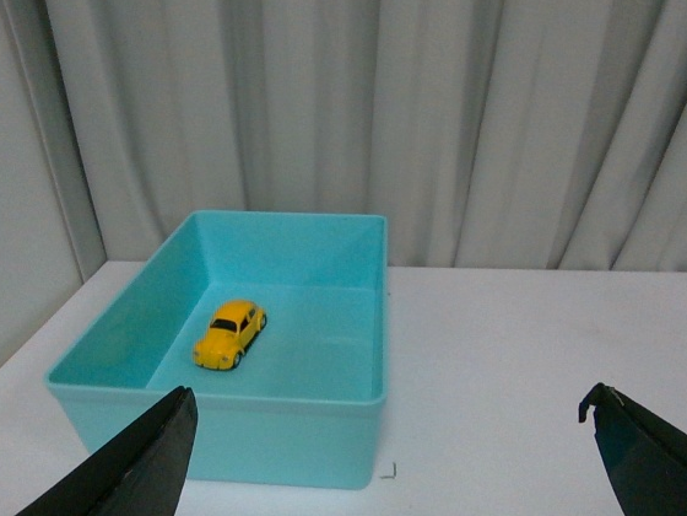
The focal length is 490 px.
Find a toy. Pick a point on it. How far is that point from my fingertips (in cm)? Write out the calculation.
Where the fingertips would meet: pixel (384, 390), depth: about 10.2 cm
Toy: pixel (237, 323), depth: about 49.5 cm
Forward = object depth - fingertip depth = 49.5 - 10.2 = 39.3 cm
Right of the fingertips: about -11.4 cm
Down from the fingertips: about 1.5 cm
Straight-line distance = sqrt(forward^2 + right^2 + down^2) = sqrt(39.3^2 + (-11.4)^2 + 1.5^2) = 40.9 cm
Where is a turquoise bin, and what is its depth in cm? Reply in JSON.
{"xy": [319, 307], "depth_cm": 60.2}
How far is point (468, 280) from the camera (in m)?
0.70
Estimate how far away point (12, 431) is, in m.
0.43
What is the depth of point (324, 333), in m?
0.55
